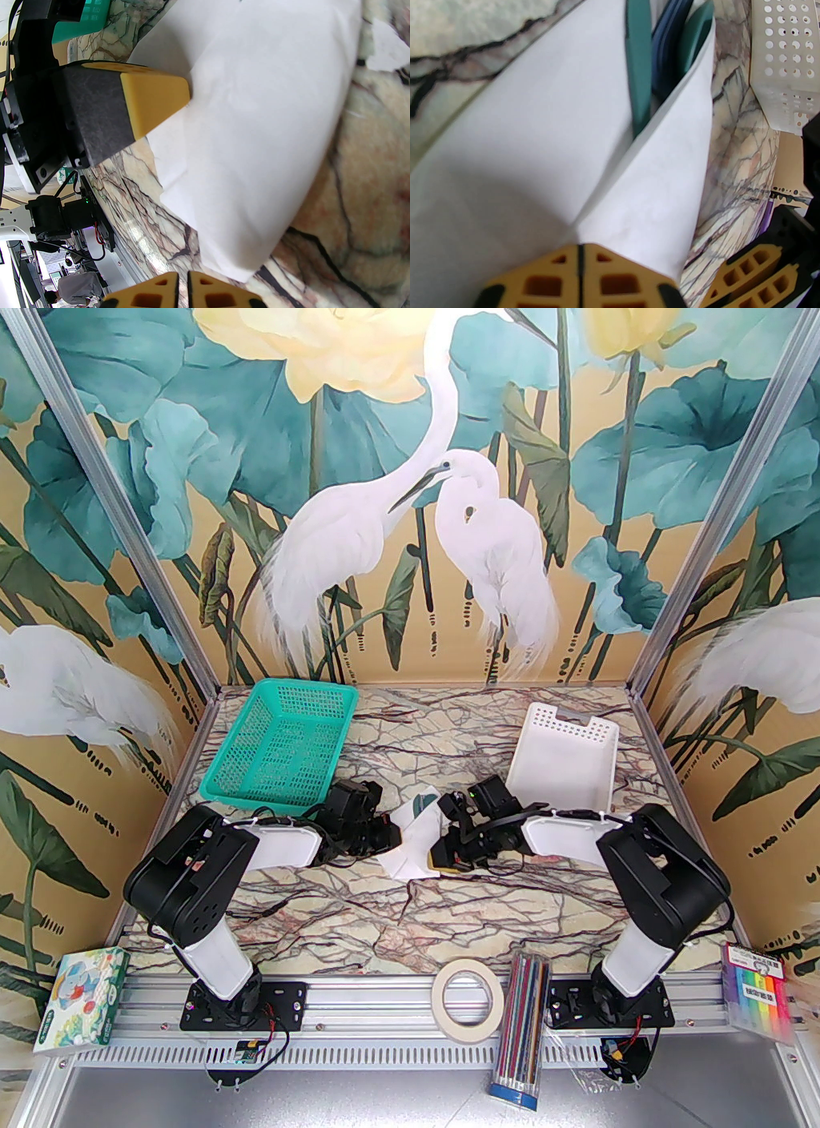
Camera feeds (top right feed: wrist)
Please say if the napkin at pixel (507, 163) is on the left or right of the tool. left
